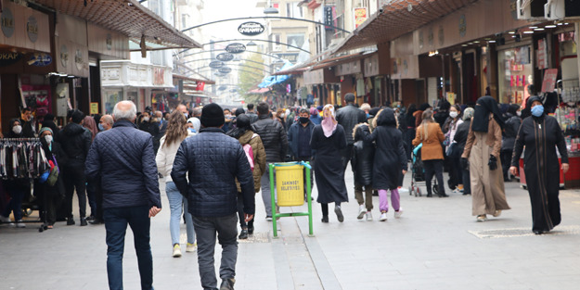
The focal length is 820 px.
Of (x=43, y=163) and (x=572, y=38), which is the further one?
(x=572, y=38)

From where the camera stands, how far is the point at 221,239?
7.04 metres

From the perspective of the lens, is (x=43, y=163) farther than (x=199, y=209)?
Yes

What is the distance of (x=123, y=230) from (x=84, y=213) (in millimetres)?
6009

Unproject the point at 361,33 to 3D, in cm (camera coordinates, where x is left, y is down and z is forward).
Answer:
(-201, -314, 2312)

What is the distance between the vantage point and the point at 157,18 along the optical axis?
1775 cm

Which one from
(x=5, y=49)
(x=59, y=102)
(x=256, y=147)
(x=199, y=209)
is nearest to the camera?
(x=199, y=209)

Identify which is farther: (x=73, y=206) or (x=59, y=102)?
(x=59, y=102)

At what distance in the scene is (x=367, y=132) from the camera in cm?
1241

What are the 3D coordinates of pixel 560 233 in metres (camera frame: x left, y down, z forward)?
(-3.33, 1.08, 10.08)

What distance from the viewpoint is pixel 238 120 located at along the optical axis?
35.2ft

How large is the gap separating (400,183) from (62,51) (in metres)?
7.76

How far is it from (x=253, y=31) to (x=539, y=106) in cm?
3132

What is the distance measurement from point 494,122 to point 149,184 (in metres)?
5.99

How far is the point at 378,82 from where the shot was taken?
38.0 metres

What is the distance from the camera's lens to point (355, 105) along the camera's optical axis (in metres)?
17.9

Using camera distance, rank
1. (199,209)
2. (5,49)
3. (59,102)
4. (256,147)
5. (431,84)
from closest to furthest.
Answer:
(199,209) < (256,147) < (5,49) < (59,102) < (431,84)

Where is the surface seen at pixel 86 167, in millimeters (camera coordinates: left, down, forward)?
(1721, 189, 6949)

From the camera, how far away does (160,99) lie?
50219 millimetres

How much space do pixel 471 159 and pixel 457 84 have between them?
1340cm

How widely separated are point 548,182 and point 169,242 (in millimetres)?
4846

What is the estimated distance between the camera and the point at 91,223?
12875 millimetres

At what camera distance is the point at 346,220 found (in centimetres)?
1248
